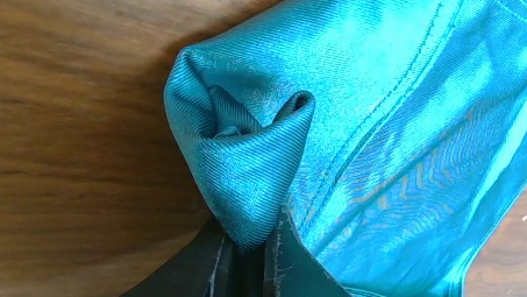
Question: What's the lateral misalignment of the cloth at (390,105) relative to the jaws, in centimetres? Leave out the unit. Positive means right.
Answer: +4.8

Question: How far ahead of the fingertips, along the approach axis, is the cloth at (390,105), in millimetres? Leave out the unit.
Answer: 37

